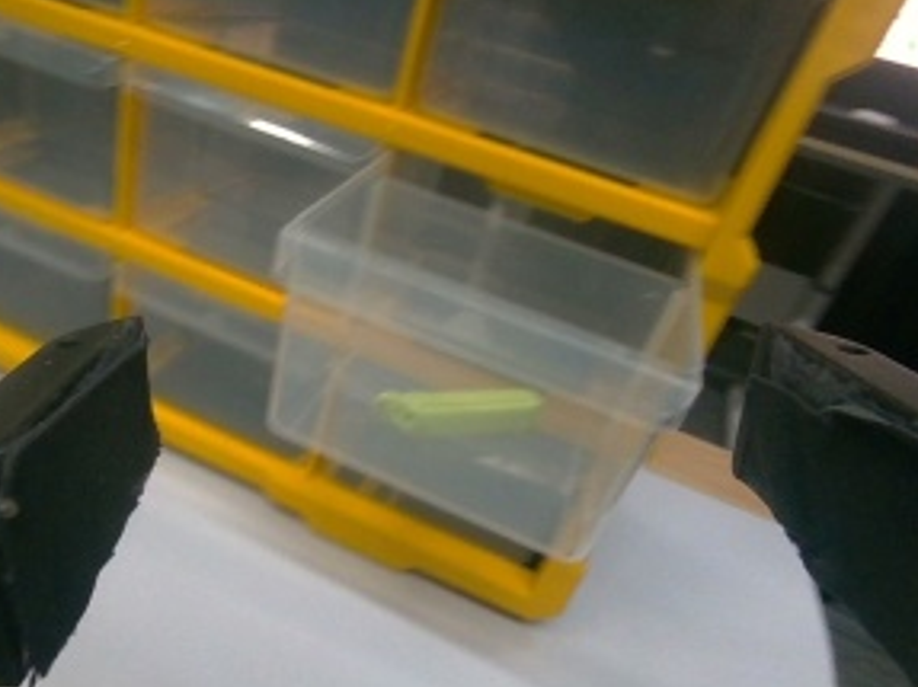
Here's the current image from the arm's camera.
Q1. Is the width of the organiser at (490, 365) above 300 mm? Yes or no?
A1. no

